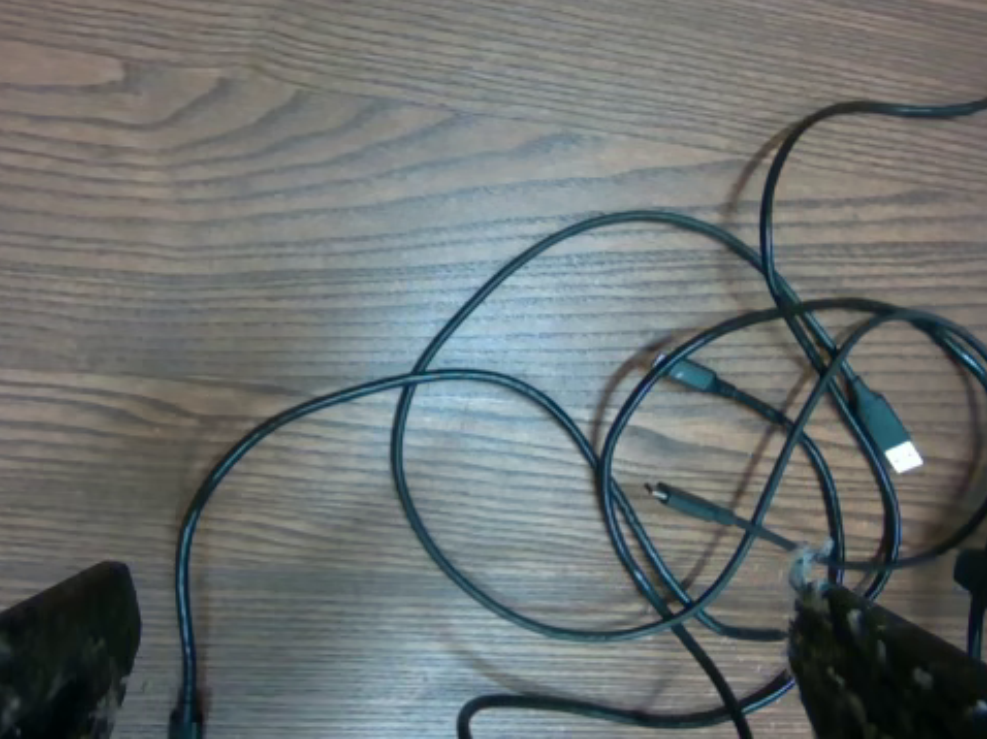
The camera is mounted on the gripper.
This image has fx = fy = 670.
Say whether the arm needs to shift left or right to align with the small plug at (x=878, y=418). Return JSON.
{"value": "right"}
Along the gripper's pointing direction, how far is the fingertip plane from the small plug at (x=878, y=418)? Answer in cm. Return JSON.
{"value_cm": 19.3}
